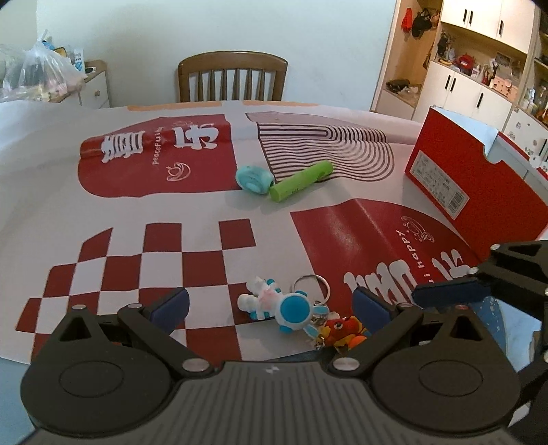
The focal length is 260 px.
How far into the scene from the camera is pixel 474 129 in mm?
321

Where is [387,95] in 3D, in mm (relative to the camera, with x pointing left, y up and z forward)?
(-1369, 1556, 2494)

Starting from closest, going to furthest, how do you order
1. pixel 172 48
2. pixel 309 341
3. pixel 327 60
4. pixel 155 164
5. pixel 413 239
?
pixel 309 341 → pixel 413 239 → pixel 155 164 → pixel 172 48 → pixel 327 60

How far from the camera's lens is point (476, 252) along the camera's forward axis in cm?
23.4

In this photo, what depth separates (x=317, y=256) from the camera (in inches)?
8.31

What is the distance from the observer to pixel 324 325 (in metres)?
0.155

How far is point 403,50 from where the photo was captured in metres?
2.166

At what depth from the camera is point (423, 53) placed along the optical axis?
203.9 cm

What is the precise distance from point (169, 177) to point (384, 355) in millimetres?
263

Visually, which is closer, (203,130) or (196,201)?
(196,201)

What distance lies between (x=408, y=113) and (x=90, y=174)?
286.4cm

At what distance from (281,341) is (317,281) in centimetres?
5.7

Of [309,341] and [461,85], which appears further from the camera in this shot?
[461,85]

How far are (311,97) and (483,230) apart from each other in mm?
1100

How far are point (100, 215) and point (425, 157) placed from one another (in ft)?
1.284

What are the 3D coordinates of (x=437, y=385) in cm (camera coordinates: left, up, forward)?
(-3.8, -3.6, 4.1)

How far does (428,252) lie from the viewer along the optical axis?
0.727 ft

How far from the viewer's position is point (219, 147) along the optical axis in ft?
1.026

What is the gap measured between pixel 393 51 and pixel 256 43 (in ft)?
7.729

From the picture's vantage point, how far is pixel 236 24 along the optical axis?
791mm

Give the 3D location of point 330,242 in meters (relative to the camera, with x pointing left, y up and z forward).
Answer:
(-0.053, -0.013, 0.222)

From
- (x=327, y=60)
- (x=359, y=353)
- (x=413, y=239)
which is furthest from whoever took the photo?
(x=327, y=60)

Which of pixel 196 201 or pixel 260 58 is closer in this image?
pixel 196 201
